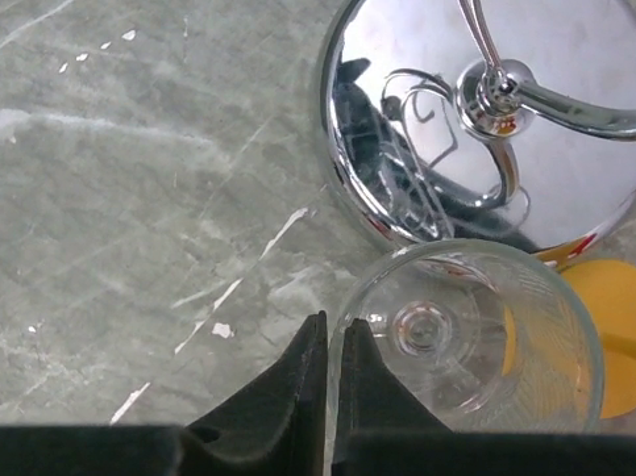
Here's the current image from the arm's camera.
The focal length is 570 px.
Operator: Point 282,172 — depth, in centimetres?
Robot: 24.8cm
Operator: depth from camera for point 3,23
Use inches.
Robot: 9.5in
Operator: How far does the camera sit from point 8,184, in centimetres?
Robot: 24.1cm
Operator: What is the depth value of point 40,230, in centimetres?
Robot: 24.2cm
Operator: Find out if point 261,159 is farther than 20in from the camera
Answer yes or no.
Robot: no
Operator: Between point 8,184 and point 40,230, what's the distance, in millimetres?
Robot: 22mm
